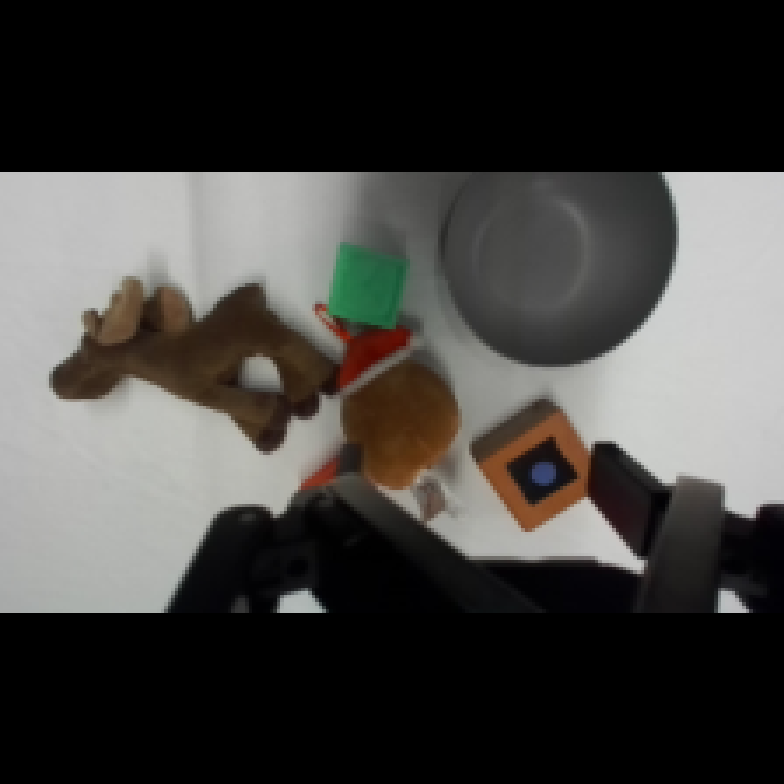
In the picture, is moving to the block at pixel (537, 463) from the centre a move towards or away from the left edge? away from
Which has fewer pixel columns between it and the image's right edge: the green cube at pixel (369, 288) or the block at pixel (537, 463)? the block
